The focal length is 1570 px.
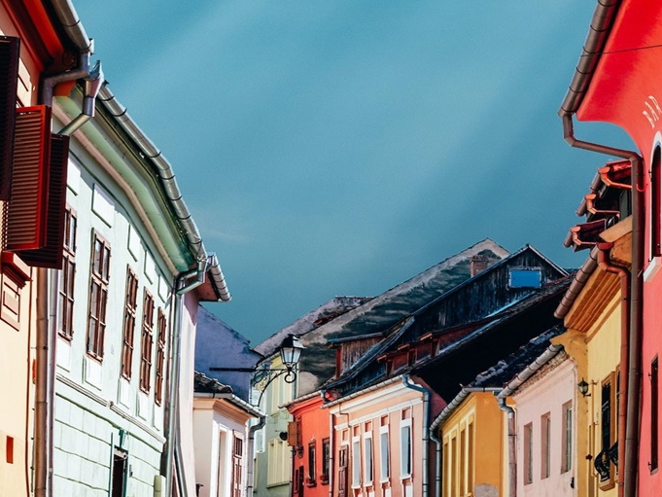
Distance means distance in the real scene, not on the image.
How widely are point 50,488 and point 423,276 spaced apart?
41.1 m

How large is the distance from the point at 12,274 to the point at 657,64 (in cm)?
730

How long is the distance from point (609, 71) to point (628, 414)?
3954mm

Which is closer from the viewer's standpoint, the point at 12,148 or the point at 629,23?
the point at 12,148

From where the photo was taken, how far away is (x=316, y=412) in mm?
55267

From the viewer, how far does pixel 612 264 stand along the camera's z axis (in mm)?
18630

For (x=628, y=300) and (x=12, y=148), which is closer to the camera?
(x=12, y=148)

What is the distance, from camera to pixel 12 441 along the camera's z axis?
42.5 ft

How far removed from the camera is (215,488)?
30126mm

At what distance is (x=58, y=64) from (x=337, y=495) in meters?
38.1

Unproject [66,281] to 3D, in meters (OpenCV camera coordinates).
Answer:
(-2.65, 0.33, 15.97)

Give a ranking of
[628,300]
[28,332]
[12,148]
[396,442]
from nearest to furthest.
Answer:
[12,148] < [28,332] < [628,300] < [396,442]

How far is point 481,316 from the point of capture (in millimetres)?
46735

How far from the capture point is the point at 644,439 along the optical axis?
1793 cm

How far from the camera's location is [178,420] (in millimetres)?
24371

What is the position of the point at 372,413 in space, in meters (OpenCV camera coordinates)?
(1.21, 4.76, 45.56)

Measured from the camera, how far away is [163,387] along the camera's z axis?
23.8m

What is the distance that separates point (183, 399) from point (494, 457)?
8.87 meters

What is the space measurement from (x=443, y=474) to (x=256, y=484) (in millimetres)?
28506

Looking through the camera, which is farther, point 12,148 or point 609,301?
point 609,301

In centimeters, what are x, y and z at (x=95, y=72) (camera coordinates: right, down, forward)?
(-199, -149, 1343)

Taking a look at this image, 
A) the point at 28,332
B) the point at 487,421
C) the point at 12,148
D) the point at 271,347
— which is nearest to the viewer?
the point at 12,148

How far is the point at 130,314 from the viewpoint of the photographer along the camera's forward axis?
66.9 ft
